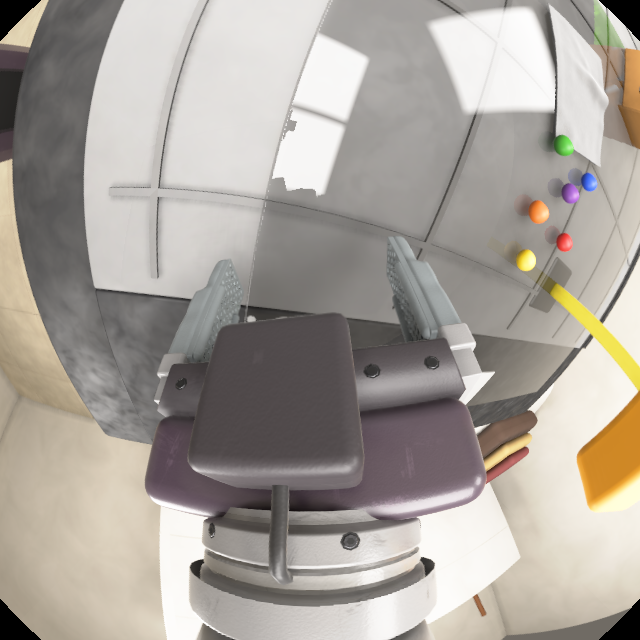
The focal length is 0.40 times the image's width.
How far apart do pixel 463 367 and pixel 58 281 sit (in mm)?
325

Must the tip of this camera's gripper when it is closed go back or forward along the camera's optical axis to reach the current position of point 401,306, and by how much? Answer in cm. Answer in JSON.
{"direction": "back", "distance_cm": 2.6}

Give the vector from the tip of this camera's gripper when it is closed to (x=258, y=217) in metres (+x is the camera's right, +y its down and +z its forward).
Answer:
(-0.038, -0.039, 0.014)

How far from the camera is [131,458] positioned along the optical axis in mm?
1365

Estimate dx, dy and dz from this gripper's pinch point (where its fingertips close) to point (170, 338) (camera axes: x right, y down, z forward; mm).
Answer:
(-138, 52, 63)

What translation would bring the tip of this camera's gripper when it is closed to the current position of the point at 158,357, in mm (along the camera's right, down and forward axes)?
(-163, 73, 74)

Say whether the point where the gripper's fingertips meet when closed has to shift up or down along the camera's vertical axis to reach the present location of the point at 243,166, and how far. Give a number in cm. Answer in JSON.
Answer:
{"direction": "up", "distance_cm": 6.8}

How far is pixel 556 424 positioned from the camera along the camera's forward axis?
1.139 m

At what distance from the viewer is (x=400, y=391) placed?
0.209ft

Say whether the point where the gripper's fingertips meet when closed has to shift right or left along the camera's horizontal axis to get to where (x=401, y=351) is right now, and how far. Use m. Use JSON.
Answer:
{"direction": "right", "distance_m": 0.030}

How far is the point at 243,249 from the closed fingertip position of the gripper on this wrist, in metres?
0.061

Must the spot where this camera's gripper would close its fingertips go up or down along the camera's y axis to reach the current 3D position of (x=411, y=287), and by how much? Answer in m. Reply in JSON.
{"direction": "down", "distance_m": 0.020}

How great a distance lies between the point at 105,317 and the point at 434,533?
1633 millimetres

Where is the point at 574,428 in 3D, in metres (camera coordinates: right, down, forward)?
(1.713, 0.730, 0.990)

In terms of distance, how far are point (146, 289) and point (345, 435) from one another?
21.4cm

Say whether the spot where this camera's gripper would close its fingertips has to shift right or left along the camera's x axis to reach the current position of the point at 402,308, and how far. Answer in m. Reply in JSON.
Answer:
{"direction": "right", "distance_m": 0.049}

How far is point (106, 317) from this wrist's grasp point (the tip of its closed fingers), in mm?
205

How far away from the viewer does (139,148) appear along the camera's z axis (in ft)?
0.377

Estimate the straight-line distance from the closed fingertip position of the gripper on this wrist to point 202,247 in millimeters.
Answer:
86

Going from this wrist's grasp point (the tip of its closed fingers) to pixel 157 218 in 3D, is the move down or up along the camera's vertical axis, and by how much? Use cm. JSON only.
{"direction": "up", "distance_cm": 3.9}
